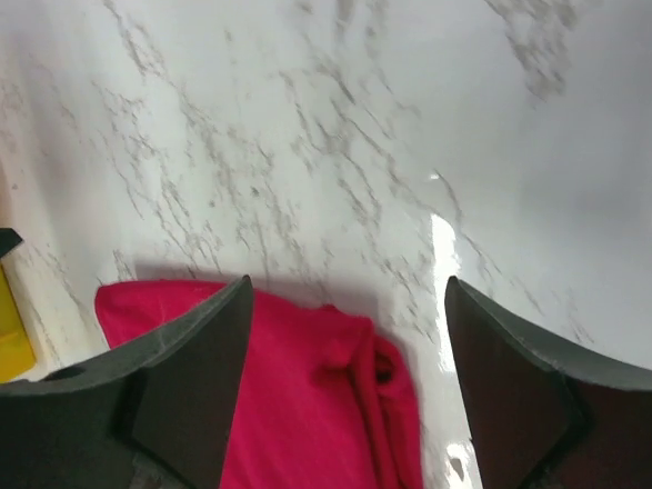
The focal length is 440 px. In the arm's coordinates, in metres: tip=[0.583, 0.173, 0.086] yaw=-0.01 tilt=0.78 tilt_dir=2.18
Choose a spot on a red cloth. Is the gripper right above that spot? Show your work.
Red cloth: pixel (327, 419)
Spot straight below the gripper: (415, 242)
Offset right in the image ≈ -0.035 m
Offset up in the image ≈ -0.091 m
Image right, in the arm's axes = (cos(yaw), sin(yaw)) = (cos(-0.01), sin(-0.01)) = (1.000, -0.010)
Image up, in the arm's axes = (-sin(yaw), cos(yaw)) = (0.010, 1.000)
Move = offset right × image right + offset up × image up = -0.035 × (1.000, -0.010) + (-0.091) × (0.010, 1.000) = (-0.036, -0.091) m
Goal = tip + move = (0.583, 0.173) + (-0.036, -0.091) = (0.547, 0.082) m
Length of the move = √((-0.036)² + (-0.091)²) = 0.098 m
Lined up (within 0.02 m)? 0.098 ≥ 0.02, so no
